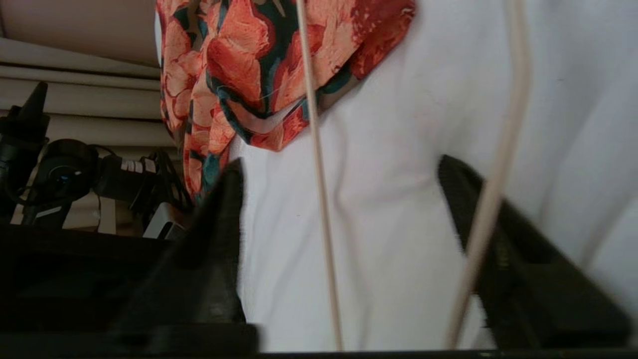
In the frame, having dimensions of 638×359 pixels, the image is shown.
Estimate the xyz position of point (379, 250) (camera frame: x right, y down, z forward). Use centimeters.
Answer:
(2.6, 3.1, 14.3)

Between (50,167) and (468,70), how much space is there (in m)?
0.672

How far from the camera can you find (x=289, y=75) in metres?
0.201

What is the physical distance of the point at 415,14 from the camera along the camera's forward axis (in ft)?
0.387

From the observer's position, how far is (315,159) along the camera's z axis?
18.4cm

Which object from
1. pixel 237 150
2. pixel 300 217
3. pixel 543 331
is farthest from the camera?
pixel 237 150

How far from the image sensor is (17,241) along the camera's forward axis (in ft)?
1.136

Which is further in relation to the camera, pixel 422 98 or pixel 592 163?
pixel 422 98

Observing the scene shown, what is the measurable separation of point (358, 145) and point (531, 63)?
0.260 feet

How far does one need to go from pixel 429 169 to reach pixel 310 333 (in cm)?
13.7

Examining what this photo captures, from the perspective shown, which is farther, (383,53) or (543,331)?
(383,53)

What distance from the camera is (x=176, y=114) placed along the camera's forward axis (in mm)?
450

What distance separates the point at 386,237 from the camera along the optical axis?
0.455 ft

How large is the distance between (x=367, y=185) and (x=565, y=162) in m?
0.080

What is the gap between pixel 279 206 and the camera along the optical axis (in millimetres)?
229

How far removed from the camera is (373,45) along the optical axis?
13.7cm

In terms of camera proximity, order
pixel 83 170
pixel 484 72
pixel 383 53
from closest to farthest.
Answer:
pixel 484 72 < pixel 383 53 < pixel 83 170

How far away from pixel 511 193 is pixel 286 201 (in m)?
0.151

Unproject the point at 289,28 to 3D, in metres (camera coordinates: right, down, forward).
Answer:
(-0.019, -0.095, 0.199)

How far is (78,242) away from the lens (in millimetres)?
383

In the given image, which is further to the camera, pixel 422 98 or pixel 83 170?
pixel 83 170

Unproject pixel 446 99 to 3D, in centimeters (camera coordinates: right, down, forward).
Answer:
(4.3, -2.8, 11.0)
